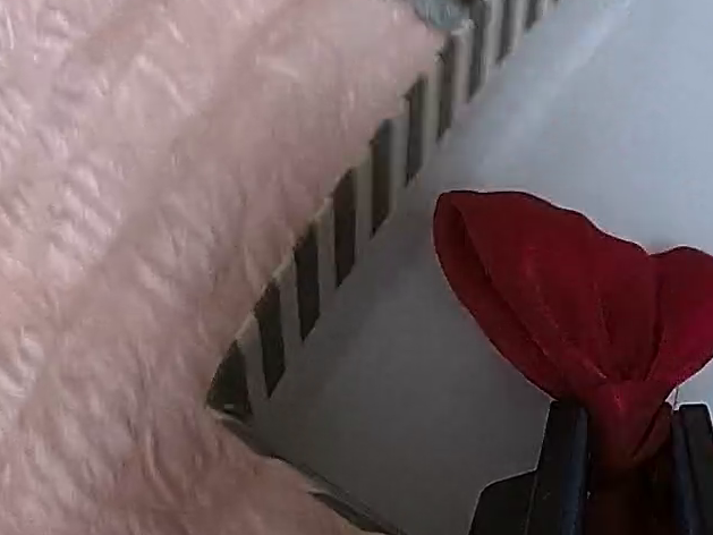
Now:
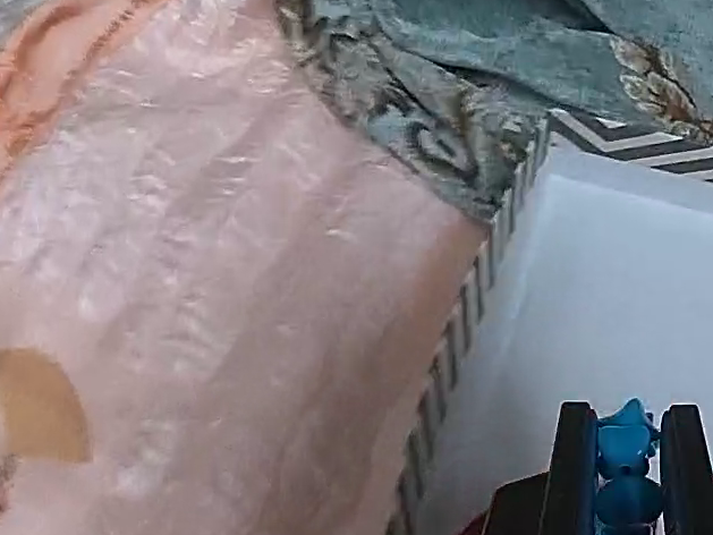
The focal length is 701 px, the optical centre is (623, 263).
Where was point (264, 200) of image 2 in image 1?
[188, 33]
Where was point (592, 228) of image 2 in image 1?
[636, 65]
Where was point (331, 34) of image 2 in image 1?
out of view
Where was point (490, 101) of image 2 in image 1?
out of view
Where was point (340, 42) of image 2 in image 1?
out of view
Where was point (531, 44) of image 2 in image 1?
out of view
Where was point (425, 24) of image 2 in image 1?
out of view
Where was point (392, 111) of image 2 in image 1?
out of view
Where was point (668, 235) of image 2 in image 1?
out of view
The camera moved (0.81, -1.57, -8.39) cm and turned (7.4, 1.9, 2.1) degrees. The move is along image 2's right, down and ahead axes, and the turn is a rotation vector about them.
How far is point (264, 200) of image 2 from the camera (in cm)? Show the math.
In image 1: (188, 33)
Lens distortion: too large to triangulate
Estimated depth: about 26.0 cm
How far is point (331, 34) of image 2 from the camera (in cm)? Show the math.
In image 1: out of view, so can't triangulate
Estimated depth: about 28.6 cm
